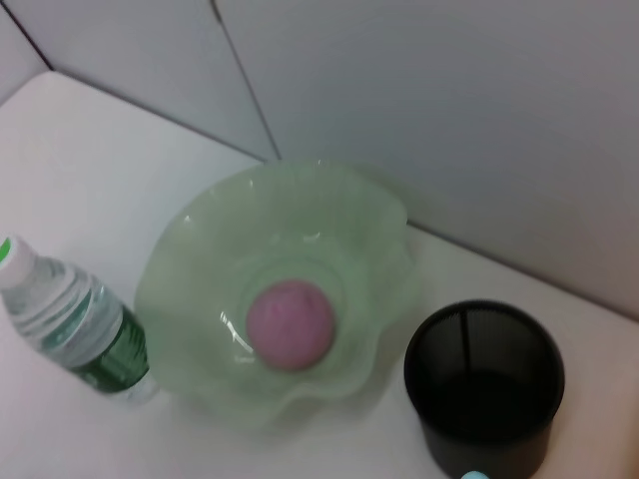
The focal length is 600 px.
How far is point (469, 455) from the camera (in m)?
0.316
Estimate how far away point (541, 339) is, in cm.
32.7
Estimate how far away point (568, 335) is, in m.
0.426
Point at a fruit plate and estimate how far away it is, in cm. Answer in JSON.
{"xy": [316, 224], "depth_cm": 51.0}
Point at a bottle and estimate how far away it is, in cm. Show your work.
Position in the image: (63, 311)
Edge pixels: (49, 358), (99, 281)
Size in the image = √((99 - 49)² + (358 - 281)²) = 92 px
Real size ≈ 5.9 cm
Depth = focal length · real size / size in the image = 600 · 5.9 / 92 = 38.5 cm
